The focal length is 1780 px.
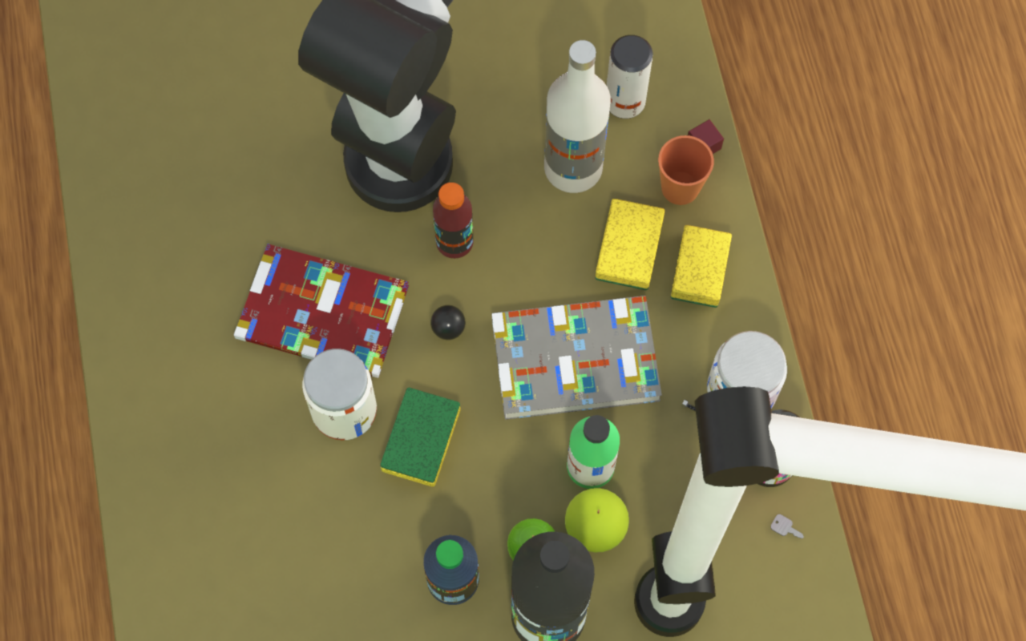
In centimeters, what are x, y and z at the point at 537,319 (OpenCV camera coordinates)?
(3.0, -0.1, 221.4)

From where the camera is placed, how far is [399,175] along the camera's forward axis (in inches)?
88.74

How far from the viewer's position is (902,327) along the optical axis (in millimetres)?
3142

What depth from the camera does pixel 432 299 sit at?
7.377 feet

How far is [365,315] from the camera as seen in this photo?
2.227 meters

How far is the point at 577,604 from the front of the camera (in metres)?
1.877

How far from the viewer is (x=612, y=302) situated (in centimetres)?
222.2

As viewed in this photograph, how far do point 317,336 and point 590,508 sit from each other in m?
0.412

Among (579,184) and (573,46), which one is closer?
(573,46)

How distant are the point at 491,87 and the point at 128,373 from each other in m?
0.601

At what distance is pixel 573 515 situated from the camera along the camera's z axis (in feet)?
6.858

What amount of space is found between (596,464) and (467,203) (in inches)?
14.20

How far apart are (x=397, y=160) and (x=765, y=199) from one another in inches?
48.05

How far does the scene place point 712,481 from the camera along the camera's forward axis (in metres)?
1.477

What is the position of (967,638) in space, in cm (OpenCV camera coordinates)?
(75.2, 52.5, 294.9)

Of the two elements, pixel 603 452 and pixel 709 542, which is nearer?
pixel 709 542

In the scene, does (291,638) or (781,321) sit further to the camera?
(781,321)

